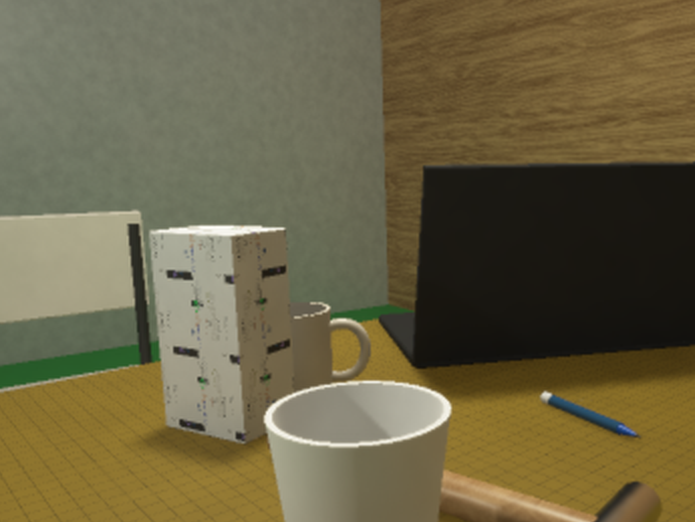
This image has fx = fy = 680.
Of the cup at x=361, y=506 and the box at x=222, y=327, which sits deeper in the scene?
the box
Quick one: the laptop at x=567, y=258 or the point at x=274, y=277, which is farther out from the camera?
the laptop at x=567, y=258
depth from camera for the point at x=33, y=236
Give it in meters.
about 1.652 meters
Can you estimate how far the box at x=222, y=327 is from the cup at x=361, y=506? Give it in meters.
about 0.289 meters
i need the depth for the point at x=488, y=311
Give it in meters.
about 0.705 meters
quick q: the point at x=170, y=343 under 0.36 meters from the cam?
no
